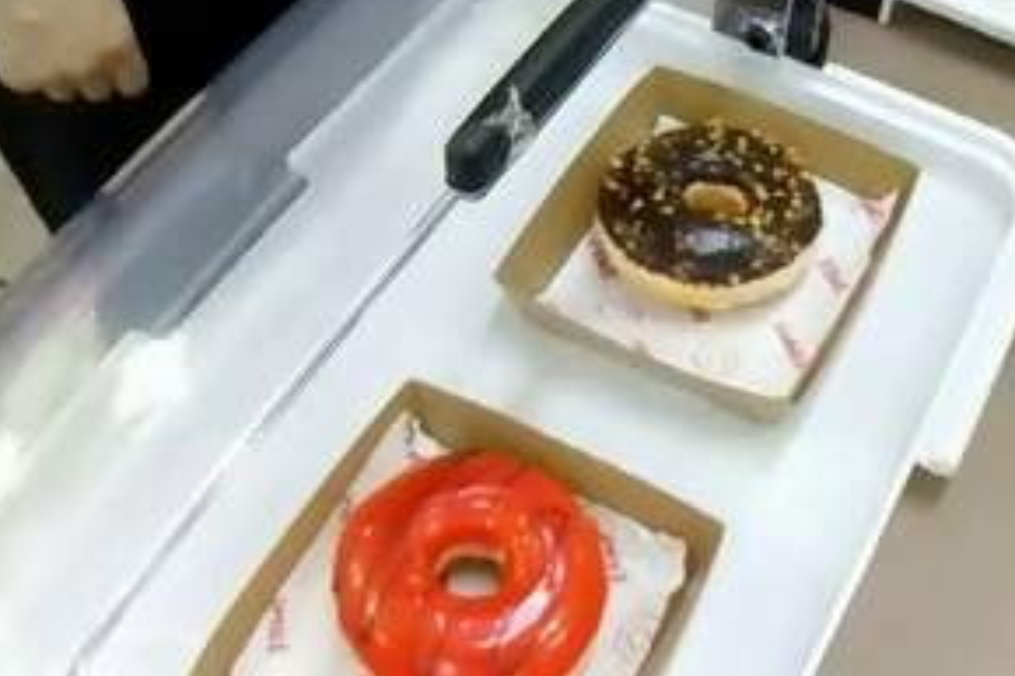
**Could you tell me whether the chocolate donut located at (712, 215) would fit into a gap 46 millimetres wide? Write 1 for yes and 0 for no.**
0

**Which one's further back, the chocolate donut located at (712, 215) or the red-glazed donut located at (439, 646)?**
chocolate donut

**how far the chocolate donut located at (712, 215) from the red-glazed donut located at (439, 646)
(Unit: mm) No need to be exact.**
219

